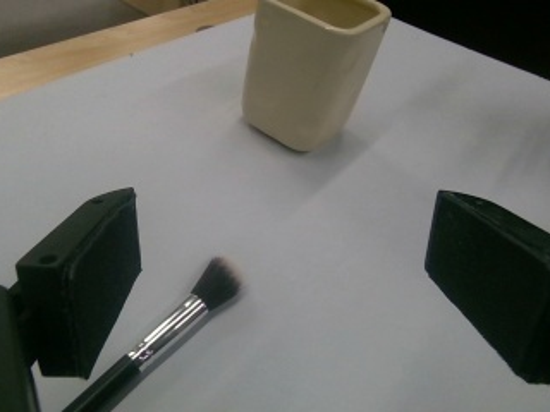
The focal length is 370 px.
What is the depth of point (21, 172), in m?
0.261
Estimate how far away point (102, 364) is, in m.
0.186
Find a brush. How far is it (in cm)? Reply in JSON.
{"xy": [181, 323], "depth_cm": 20.3}
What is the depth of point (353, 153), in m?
0.333
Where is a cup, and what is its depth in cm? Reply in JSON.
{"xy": [311, 72], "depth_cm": 26.3}
